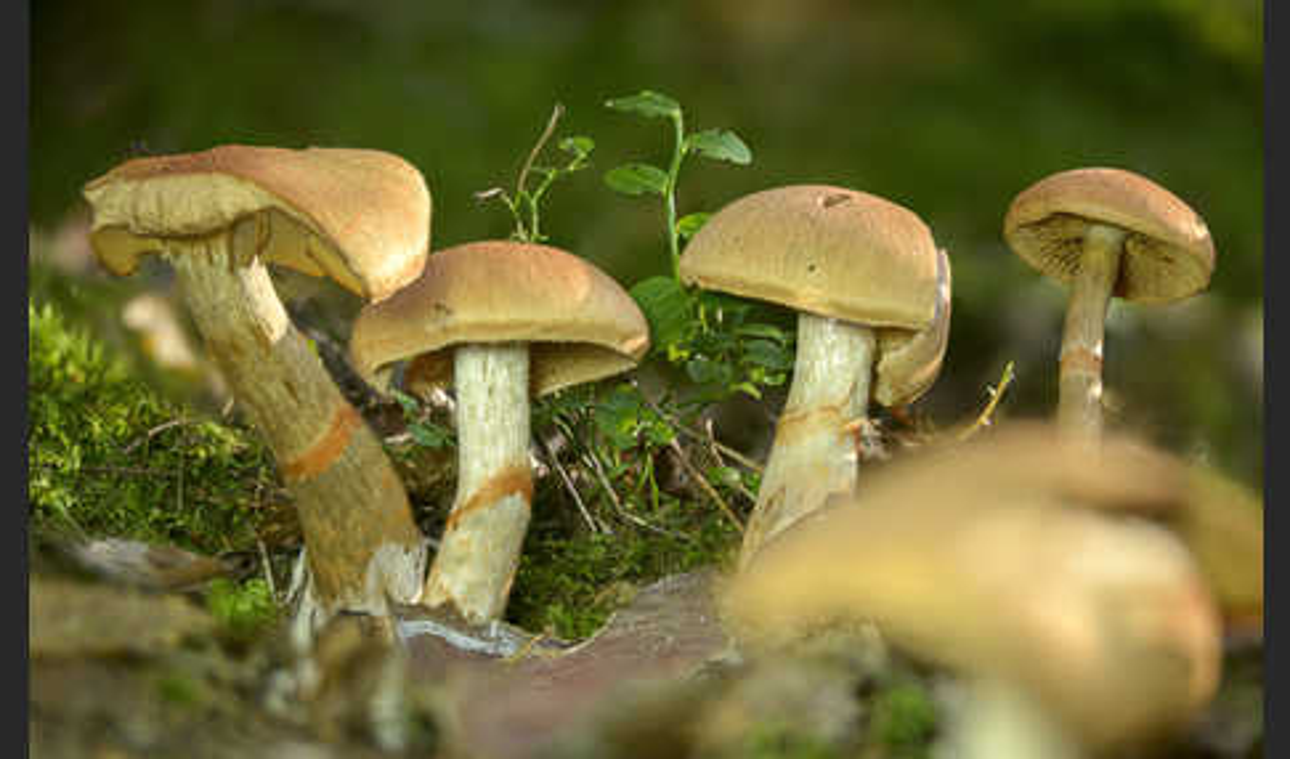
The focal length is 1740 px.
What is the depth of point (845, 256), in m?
0.35
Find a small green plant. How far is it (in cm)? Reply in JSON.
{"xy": [694, 311], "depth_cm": 40.2}
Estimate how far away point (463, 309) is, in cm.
35.3
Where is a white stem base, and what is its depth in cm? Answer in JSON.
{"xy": [487, 484], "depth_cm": 38.3}
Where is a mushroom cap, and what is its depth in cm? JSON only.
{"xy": [1002, 598], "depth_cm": 23.4}
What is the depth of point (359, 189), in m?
0.34
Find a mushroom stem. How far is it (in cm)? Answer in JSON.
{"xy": [303, 428], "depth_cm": 37.8}
